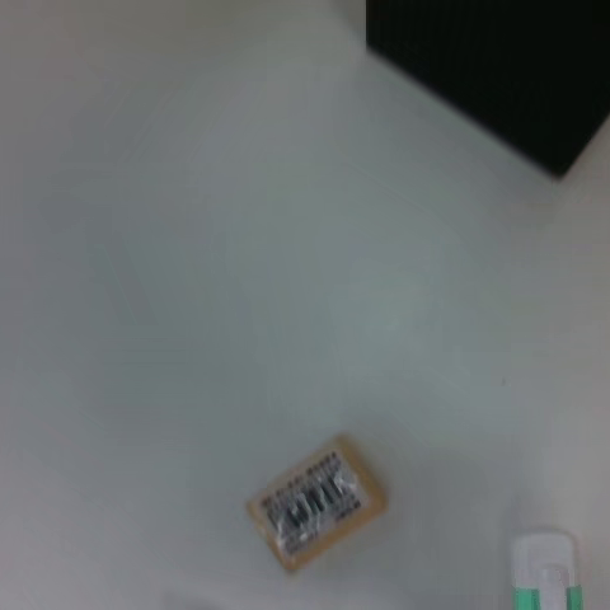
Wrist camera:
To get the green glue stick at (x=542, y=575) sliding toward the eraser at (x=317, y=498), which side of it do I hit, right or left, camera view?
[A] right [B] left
[A] right
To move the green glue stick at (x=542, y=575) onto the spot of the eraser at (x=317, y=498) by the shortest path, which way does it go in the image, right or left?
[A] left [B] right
[A] left
